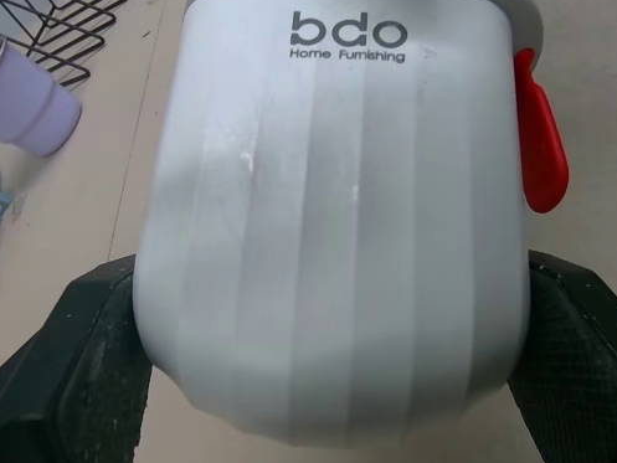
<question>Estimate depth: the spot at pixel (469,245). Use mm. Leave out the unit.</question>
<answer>68</answer>
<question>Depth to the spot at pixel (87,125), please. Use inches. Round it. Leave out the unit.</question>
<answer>14</answer>
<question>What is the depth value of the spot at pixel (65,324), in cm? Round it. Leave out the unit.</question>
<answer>7</answer>
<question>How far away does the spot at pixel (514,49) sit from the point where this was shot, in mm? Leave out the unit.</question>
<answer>94</answer>
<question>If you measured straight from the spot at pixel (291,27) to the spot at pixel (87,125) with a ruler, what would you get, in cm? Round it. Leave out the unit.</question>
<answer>33</answer>
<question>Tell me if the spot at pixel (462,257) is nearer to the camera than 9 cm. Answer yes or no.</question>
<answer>Yes.</answer>
